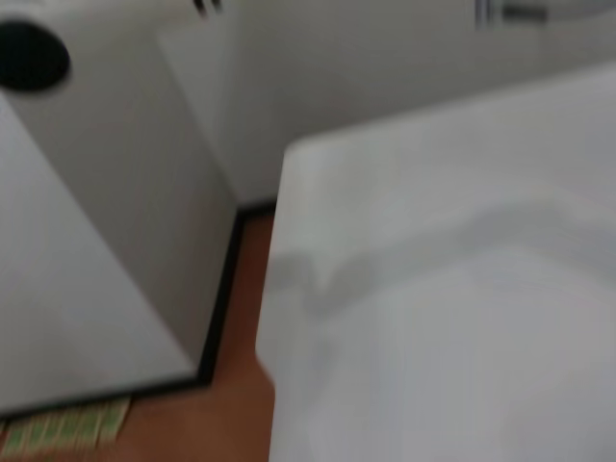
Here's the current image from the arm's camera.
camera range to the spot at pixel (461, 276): 49 centimetres
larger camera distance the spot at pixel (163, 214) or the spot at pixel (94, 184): the spot at pixel (163, 214)
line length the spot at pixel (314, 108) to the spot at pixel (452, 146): 100 centimetres
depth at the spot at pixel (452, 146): 66 centimetres
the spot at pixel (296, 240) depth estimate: 61 centimetres
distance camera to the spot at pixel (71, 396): 154 centimetres
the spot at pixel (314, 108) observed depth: 162 centimetres
